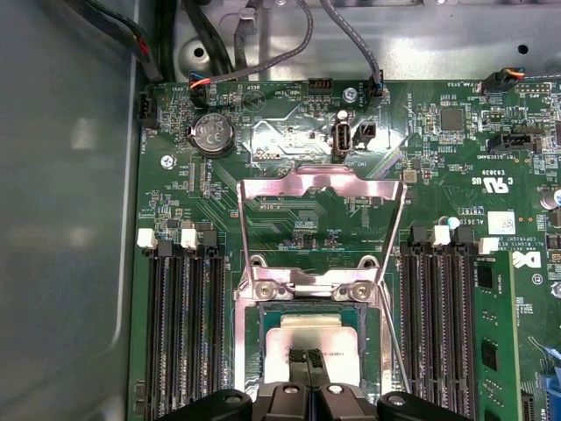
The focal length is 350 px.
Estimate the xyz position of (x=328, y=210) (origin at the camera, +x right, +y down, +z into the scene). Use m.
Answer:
(0.024, -0.002, 0.174)

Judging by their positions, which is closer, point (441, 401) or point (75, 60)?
point (75, 60)

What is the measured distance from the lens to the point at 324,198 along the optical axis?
0.175m

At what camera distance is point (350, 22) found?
0.199 meters

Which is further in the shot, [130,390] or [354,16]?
[354,16]

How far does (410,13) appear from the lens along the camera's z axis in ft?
0.650

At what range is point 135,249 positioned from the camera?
173 mm

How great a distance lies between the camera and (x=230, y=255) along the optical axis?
0.570 feet

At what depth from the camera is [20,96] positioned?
10.7cm

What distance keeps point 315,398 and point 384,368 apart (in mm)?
71

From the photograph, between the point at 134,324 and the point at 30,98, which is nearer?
the point at 30,98

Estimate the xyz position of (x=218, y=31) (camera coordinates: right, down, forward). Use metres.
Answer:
(-0.037, -0.109, 0.204)

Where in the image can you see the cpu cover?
[320,186]

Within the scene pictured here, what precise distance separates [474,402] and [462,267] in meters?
0.062

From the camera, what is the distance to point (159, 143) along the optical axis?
0.181m

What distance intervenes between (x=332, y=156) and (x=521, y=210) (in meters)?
0.097

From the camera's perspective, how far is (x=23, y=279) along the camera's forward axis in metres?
0.108

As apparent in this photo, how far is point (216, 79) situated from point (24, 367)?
0.135m
